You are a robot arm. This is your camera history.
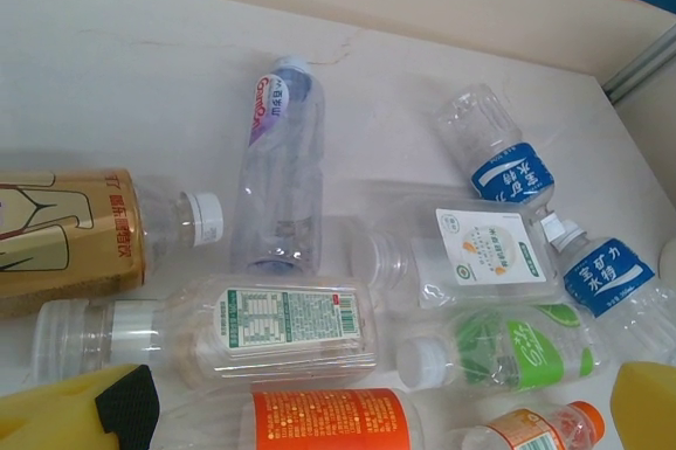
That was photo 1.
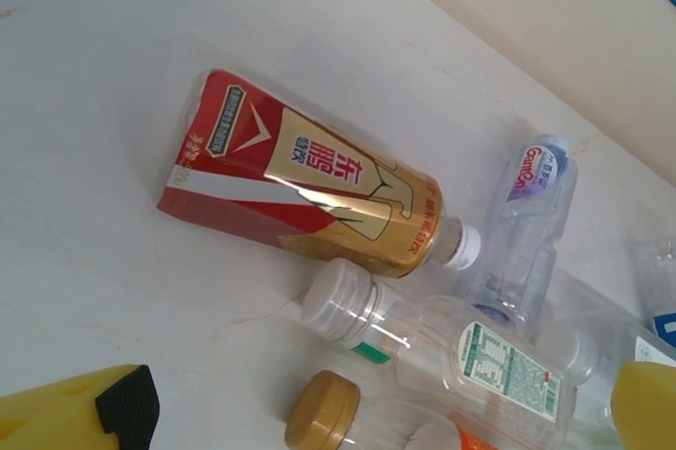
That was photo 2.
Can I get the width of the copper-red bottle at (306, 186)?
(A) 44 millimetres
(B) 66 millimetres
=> (B) 66 millimetres
